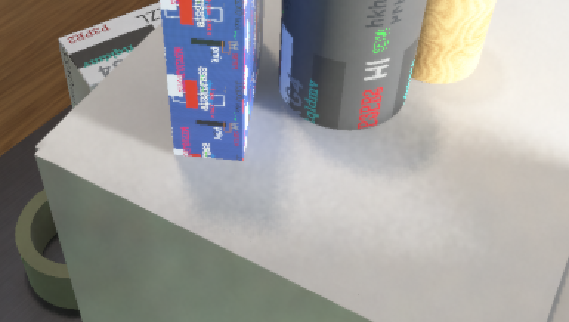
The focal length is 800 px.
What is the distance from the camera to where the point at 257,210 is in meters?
0.393

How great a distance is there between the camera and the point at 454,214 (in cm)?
39.6

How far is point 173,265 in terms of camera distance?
41.7 cm

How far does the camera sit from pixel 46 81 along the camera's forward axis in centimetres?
108.4

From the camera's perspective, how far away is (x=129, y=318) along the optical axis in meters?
0.497

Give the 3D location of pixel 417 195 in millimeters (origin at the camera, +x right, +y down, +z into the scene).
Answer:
(66, 17, 402)

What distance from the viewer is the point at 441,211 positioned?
0.397m

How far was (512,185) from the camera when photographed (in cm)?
40.9

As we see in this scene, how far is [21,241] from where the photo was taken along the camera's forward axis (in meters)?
0.648

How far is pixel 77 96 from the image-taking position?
0.664 m
